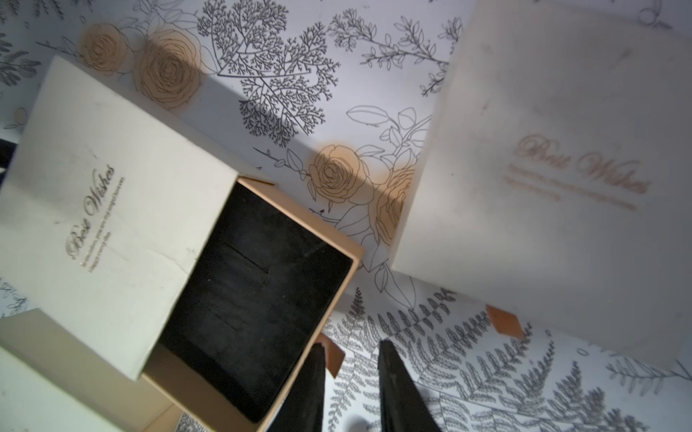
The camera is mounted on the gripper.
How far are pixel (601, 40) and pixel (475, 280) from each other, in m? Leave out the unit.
0.08
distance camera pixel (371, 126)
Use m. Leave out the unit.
0.12
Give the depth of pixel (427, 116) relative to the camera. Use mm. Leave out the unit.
115
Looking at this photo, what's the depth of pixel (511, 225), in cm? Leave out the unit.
8
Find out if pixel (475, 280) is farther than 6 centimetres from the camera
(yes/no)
Yes
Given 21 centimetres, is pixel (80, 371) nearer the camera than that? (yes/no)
Yes
